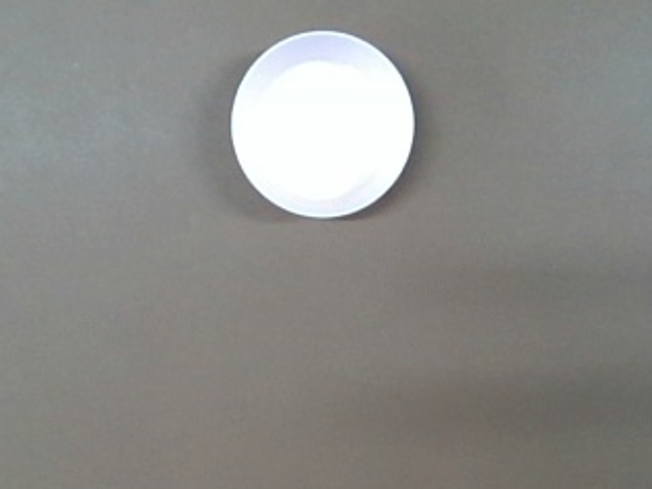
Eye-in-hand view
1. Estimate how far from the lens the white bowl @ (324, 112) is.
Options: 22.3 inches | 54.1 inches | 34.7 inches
22.3 inches
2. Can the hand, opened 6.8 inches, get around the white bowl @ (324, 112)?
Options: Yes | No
Yes
